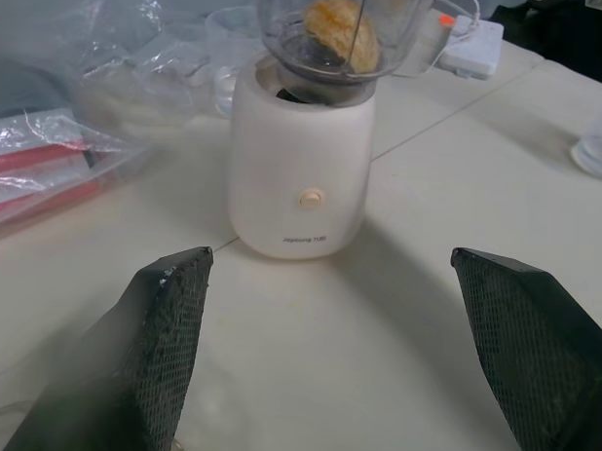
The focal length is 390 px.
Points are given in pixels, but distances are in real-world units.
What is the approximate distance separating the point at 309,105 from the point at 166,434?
24.8 cm

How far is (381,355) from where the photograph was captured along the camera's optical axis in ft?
1.01

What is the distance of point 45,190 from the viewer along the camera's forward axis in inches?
14.55

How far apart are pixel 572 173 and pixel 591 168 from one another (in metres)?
0.03

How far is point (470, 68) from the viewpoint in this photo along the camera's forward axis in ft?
2.08

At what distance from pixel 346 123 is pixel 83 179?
27.7 centimetres

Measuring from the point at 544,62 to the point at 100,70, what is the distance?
740mm

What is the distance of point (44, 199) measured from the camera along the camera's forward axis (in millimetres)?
369

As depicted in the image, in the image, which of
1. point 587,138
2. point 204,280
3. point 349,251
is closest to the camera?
point 204,280

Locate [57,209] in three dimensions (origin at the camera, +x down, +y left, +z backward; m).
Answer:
(-0.016, 0.250, -0.389)

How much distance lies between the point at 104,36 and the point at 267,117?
329 mm

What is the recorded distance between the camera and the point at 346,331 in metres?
0.32

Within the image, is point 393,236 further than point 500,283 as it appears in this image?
Yes

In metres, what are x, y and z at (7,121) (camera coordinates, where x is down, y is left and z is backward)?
(-0.106, 0.299, -0.384)

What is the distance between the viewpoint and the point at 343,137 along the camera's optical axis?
29.3 centimetres

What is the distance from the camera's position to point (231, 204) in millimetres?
352

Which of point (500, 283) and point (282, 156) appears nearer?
point (500, 283)

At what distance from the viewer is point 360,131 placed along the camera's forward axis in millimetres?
300

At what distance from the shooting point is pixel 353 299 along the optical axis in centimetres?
34.4

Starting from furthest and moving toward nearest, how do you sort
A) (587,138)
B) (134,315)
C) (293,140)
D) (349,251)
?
(587,138)
(349,251)
(293,140)
(134,315)

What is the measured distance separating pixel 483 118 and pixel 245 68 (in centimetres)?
40.8

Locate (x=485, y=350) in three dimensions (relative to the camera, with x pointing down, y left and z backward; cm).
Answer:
(2.7, -4.0, -8.3)

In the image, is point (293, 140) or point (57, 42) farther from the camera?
point (57, 42)
